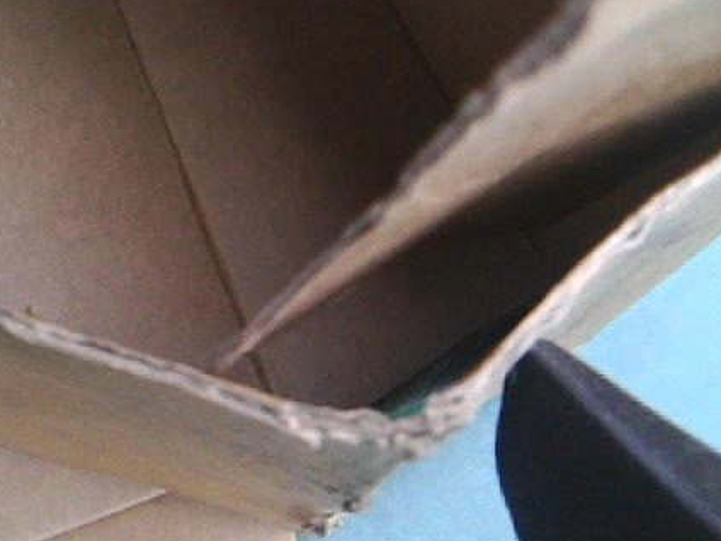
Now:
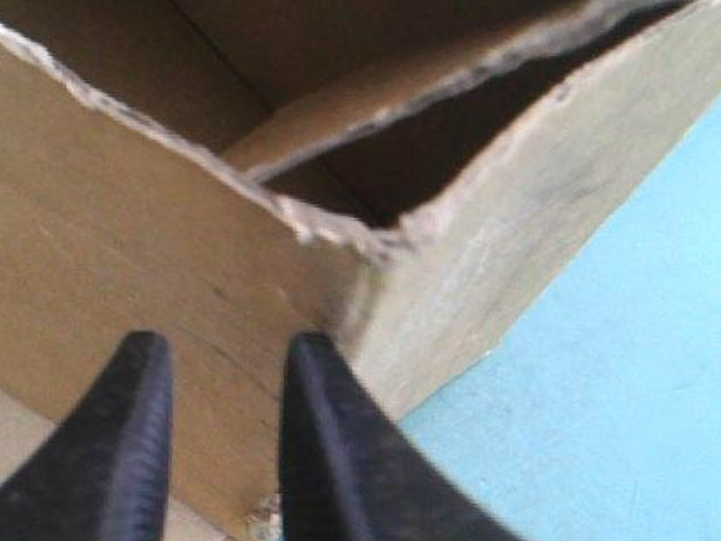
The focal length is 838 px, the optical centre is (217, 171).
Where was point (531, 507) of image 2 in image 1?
hidden
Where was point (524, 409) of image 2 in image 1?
hidden
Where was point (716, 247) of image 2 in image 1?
out of view
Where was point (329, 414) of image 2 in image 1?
on the gripper
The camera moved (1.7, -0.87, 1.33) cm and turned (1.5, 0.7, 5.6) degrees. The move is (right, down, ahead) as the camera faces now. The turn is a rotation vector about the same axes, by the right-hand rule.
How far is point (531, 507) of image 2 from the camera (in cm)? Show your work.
Match in image 1: hidden, so can't triangulate
Depth by eye ≈ 26.3 cm
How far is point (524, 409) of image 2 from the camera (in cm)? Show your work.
Match in image 1: hidden, so can't triangulate
Depth by eye ≈ 27.9 cm
